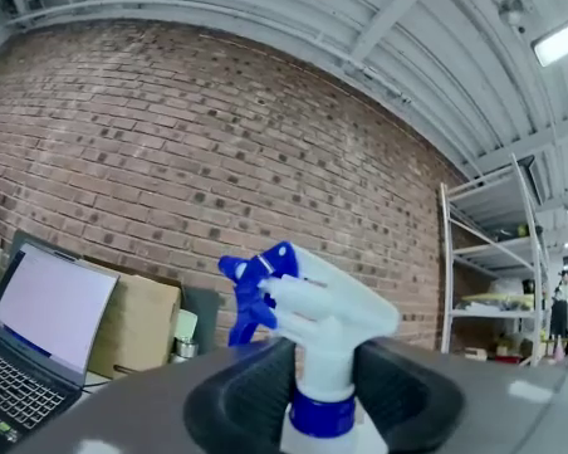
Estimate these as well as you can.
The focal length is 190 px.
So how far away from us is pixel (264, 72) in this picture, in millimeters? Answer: Estimated at 936 mm.
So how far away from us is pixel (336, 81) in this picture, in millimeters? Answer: Estimated at 1124 mm.
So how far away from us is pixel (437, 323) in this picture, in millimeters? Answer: Estimated at 923 mm.
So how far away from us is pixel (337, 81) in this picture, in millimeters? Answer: Estimated at 1129 mm.
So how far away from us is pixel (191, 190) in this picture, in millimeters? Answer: Estimated at 686 mm.
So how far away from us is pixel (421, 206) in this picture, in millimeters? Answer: Estimated at 1105 mm.
